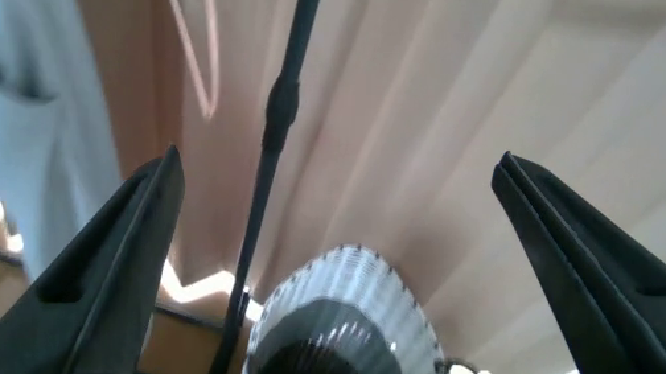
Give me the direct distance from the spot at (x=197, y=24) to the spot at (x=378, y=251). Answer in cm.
Approx. 60.4cm
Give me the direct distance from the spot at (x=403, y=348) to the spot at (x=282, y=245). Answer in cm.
Approx. 35.3cm
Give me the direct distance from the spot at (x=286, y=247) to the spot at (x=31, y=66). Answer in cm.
Approx. 77.0cm
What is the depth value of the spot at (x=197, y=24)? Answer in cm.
Approx. 65.5cm
